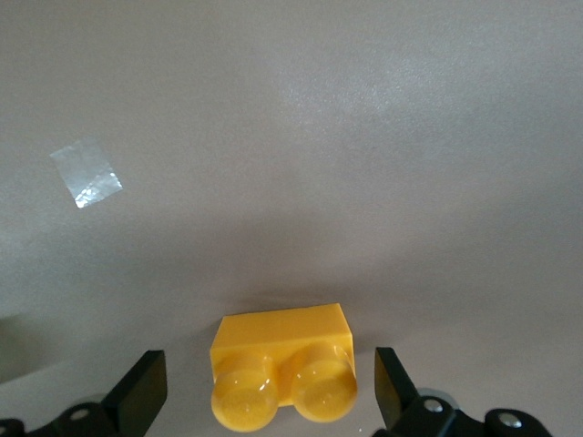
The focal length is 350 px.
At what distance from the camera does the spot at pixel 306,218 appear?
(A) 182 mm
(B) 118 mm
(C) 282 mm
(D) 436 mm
A

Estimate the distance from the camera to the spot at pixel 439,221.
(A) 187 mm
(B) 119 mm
A

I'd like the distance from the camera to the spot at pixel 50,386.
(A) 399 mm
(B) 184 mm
B

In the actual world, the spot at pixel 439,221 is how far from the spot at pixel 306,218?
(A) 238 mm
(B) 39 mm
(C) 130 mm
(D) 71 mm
D

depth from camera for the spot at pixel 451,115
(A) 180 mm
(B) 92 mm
A

